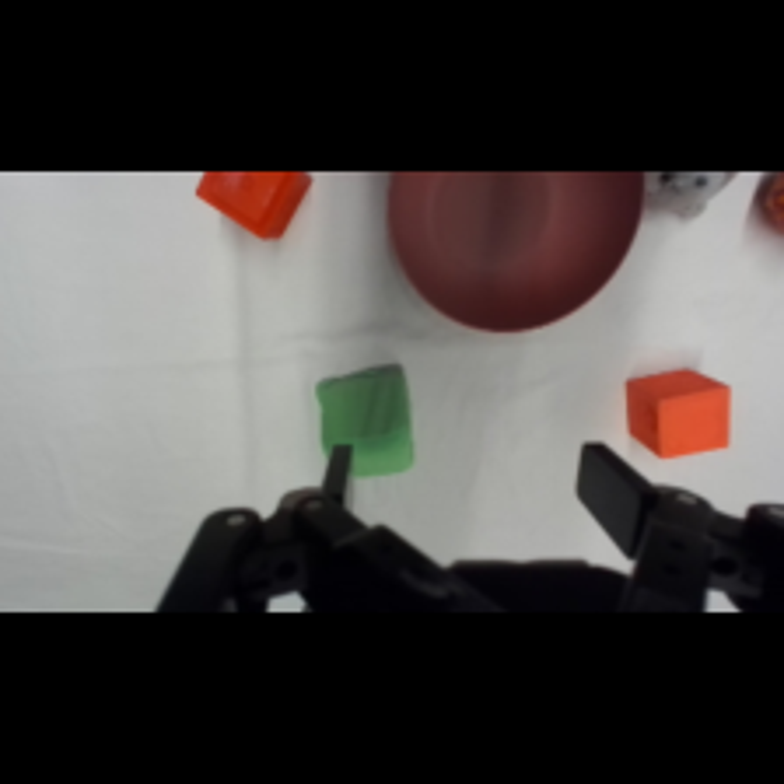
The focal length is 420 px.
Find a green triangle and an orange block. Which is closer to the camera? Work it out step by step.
Green triangle: at (365, 421), depth ≈ 36.6 cm
Orange block: at (257, 197), depth ≈ 29.7 cm
Depths: 29.7 < 36.6
Answer: orange block
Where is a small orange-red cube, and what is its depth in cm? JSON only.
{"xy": [677, 411], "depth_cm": 34.3}
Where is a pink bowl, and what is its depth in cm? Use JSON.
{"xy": [512, 246], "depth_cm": 34.9}
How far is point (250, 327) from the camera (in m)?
0.378
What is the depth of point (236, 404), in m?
0.402
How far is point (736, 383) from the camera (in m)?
0.390
